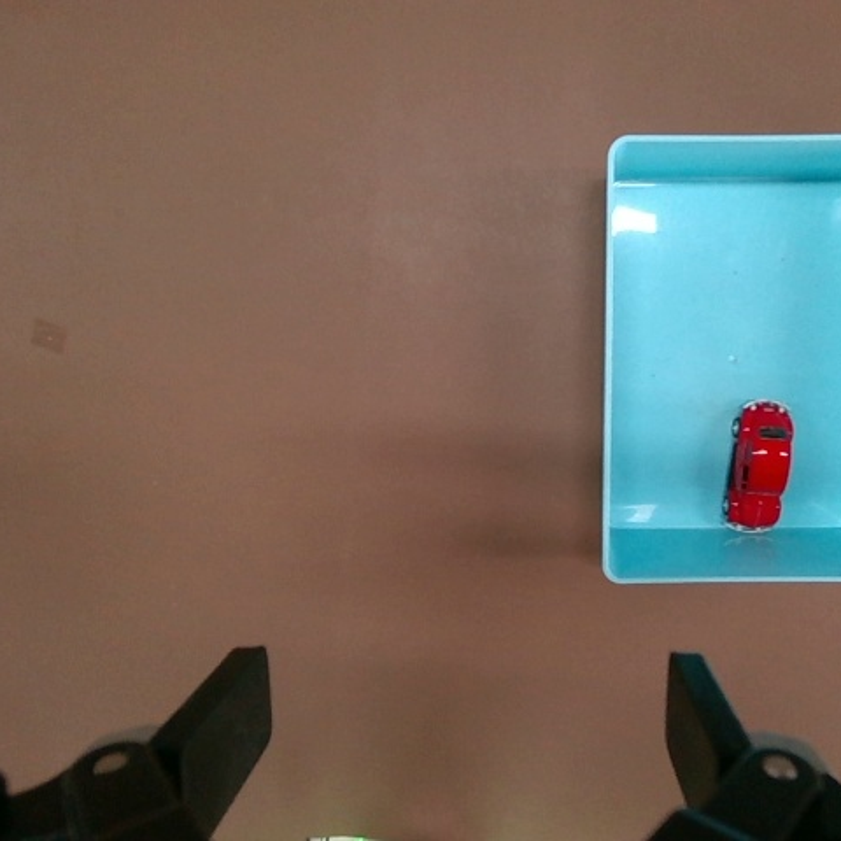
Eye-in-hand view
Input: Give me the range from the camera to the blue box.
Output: 56.3 cm
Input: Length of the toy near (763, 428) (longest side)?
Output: 10.9 cm
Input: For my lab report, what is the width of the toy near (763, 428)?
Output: 4.6 cm
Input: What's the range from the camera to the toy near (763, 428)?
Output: 55.8 cm
